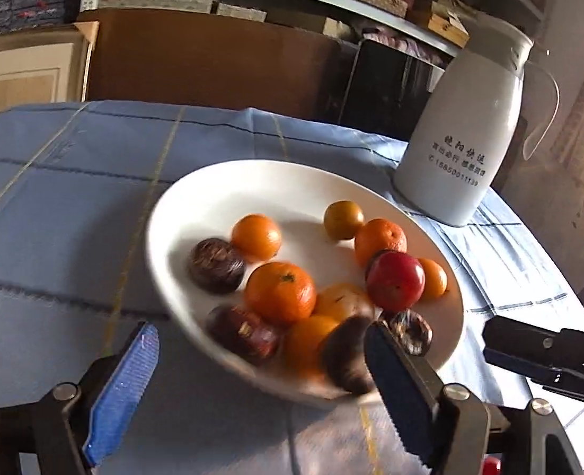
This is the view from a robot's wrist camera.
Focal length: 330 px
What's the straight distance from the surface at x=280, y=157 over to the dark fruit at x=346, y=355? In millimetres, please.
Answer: 332 millimeters
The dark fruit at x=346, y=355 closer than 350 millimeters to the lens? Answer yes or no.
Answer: yes
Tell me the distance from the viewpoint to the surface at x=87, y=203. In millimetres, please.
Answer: 255 millimeters
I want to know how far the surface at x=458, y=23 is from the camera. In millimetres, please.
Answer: 954 millimeters
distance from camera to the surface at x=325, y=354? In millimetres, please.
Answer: 155 millimeters
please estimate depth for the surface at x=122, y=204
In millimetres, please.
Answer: 269 millimeters
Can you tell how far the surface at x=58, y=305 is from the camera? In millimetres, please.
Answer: 174 millimeters
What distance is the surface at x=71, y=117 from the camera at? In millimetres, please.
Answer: 374 millimeters
